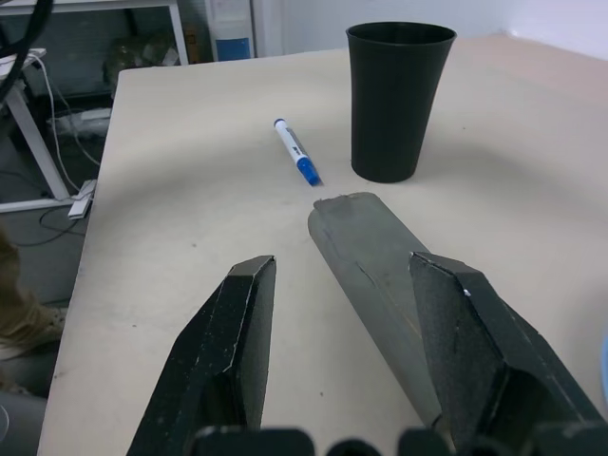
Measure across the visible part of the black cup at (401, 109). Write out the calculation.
True span ≈ 13.1 cm
Endpoints: (401, 23), (401, 180)
Span in pixels = 180 - 23 = 157 px
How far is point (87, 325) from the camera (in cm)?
21.6
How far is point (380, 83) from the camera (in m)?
0.269
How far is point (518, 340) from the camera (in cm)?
6.4
